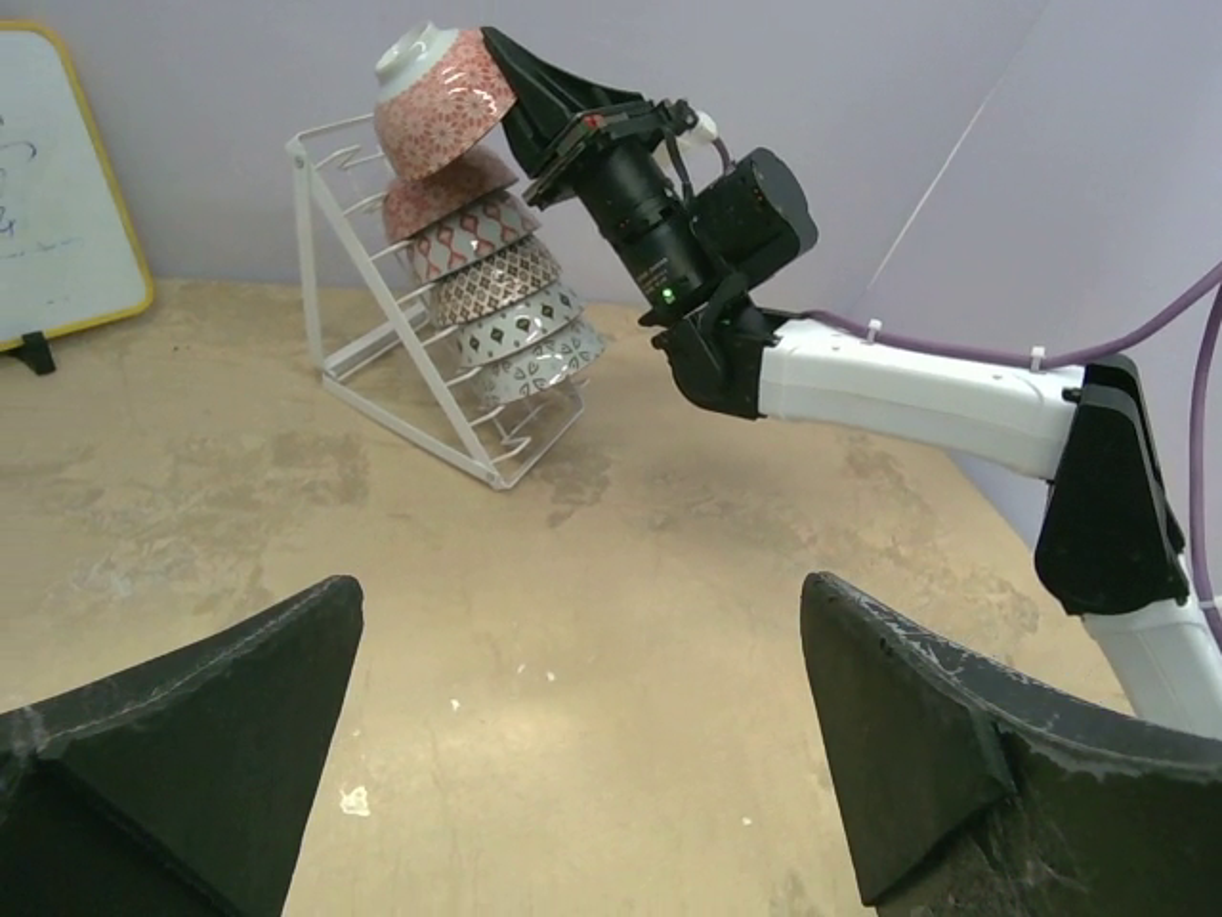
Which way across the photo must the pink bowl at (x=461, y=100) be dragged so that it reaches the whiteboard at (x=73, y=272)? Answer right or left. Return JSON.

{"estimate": "left"}

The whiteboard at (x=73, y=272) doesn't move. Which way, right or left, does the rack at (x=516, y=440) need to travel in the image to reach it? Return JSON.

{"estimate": "left"}

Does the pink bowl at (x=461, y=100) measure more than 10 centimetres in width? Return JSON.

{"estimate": false}

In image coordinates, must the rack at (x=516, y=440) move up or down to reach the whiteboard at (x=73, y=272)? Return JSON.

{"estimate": "up"}

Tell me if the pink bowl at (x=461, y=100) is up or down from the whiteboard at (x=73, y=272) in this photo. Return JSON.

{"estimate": "up"}

